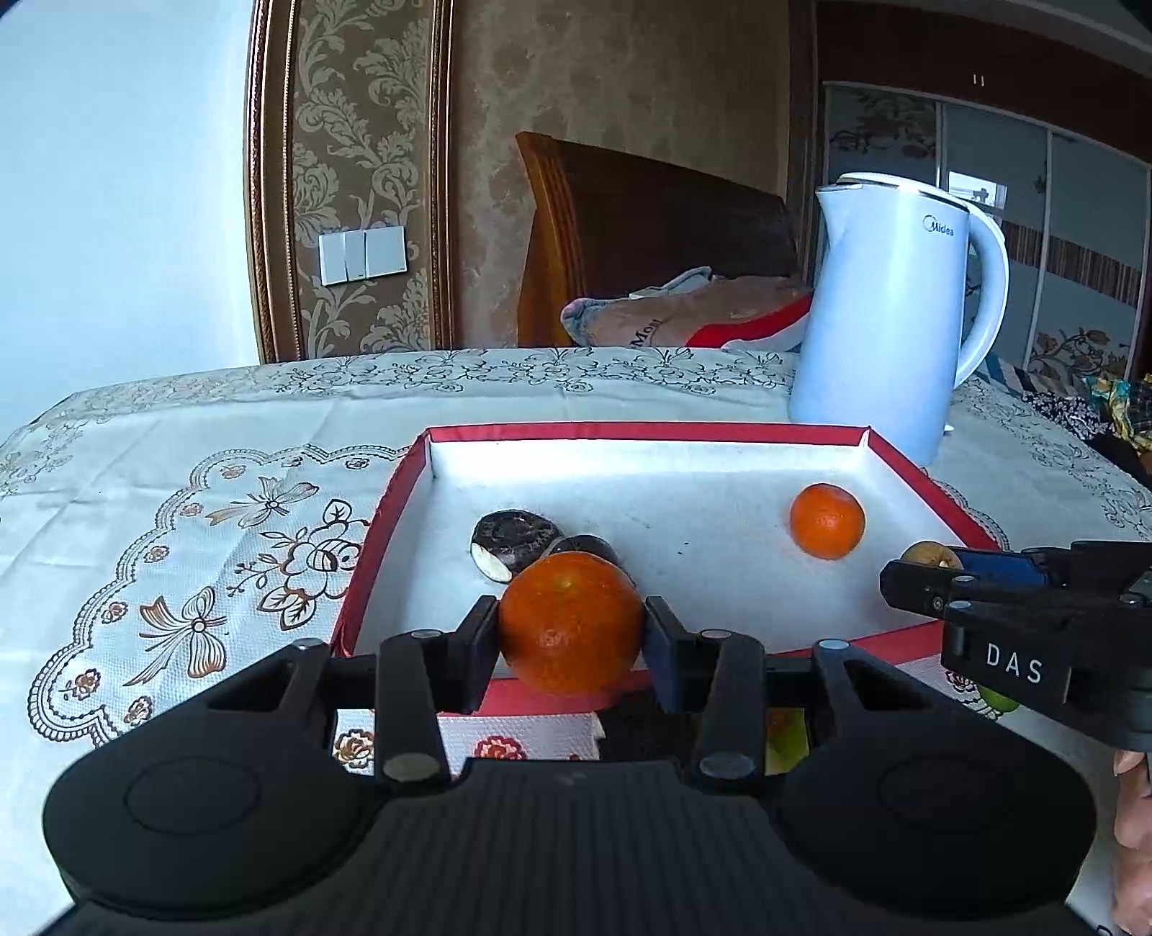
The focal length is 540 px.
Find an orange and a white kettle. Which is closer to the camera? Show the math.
Orange: pixel (569, 618), depth ≈ 13.2 cm
White kettle: pixel (885, 358), depth ≈ 36.5 cm
Depths: 13.2 < 36.5
Closer to the camera: orange
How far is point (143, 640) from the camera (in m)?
0.196
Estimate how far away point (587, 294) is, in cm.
121.2
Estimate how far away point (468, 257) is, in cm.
109.5
